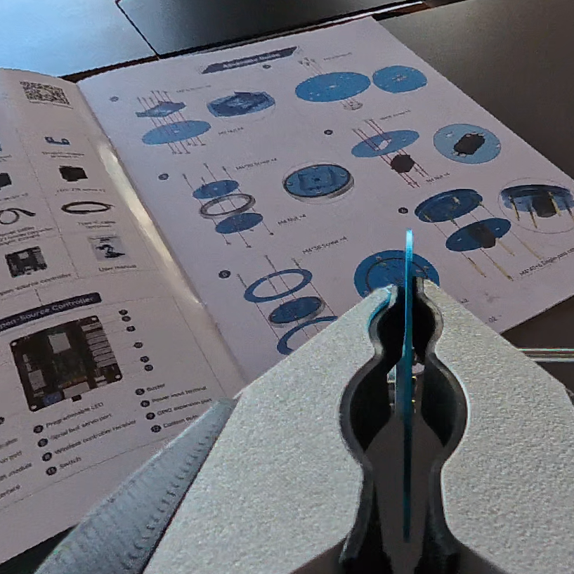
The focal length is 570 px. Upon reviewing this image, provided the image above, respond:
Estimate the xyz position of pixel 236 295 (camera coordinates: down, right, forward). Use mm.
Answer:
(6, -19, 262)

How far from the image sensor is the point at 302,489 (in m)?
0.078

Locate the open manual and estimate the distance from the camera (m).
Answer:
[103, 251], 0.274 m

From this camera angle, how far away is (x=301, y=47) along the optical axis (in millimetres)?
418

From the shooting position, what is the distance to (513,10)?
445mm

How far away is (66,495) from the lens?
0.632ft

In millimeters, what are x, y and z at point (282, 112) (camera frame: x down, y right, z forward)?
(-102, 3, 362)

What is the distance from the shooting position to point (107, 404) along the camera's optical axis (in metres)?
0.215

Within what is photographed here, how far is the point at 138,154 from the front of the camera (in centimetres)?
33.9

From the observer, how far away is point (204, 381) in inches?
8.91

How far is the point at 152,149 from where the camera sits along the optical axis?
1.120 ft
